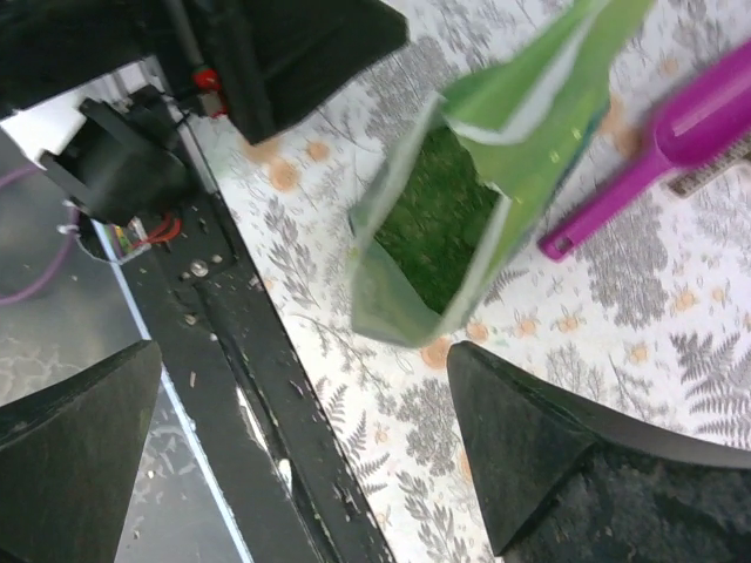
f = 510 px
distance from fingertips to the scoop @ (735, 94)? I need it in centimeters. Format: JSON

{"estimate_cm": 43.9}

